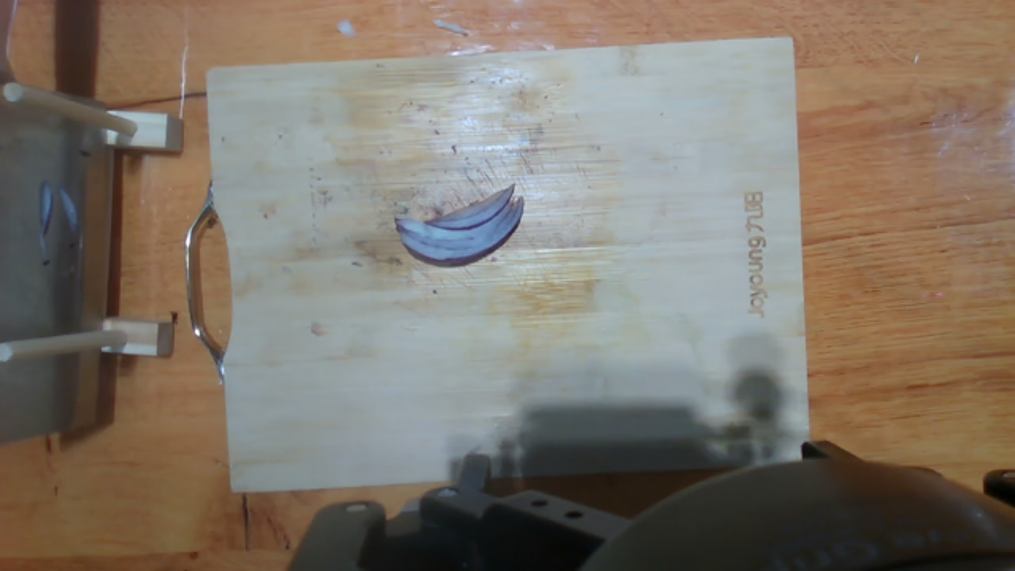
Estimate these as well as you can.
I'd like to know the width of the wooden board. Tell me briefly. About 323mm.
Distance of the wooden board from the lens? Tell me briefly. Depth: 408mm.
